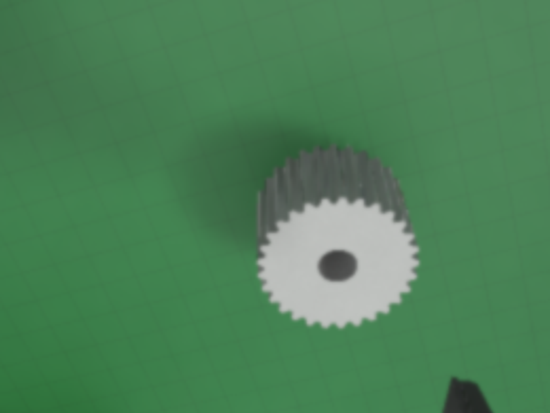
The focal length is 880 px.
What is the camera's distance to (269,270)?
0.597ft

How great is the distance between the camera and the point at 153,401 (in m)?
0.23

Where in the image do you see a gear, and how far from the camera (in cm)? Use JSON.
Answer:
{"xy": [326, 219], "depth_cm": 17.6}

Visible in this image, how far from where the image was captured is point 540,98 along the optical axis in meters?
0.19

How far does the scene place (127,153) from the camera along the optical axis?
19.1 cm

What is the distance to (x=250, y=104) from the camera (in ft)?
0.61

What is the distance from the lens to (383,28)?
0.585 ft
